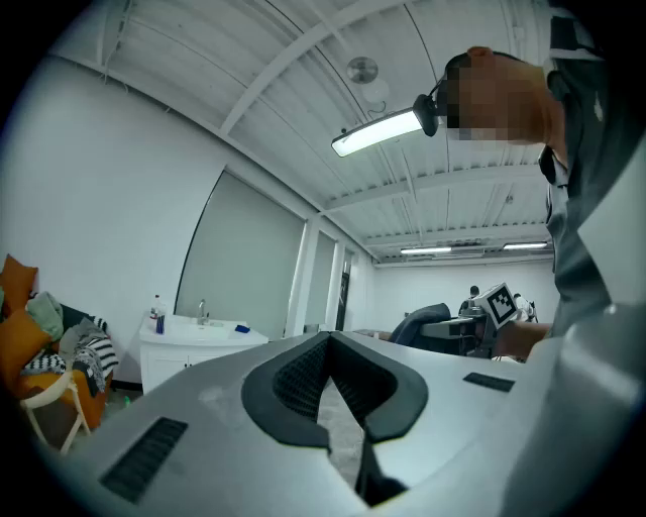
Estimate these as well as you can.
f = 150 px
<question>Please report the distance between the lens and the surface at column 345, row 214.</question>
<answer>296.0 centimetres</answer>
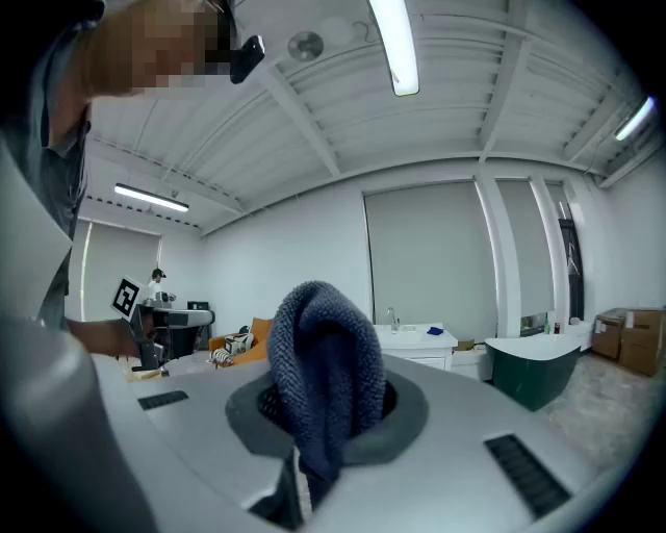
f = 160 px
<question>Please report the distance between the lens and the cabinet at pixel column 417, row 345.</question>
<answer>107.2 centimetres</answer>
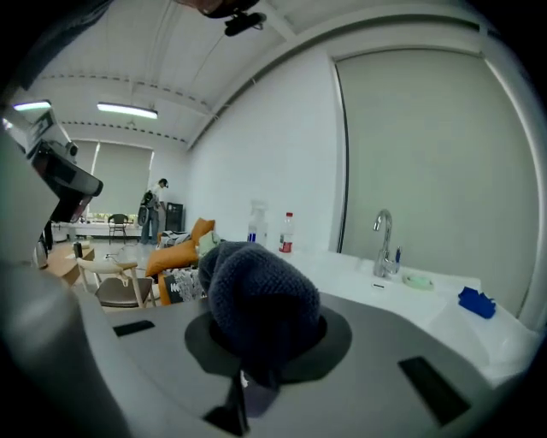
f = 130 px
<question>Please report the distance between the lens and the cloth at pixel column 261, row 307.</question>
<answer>6.2 centimetres</answer>
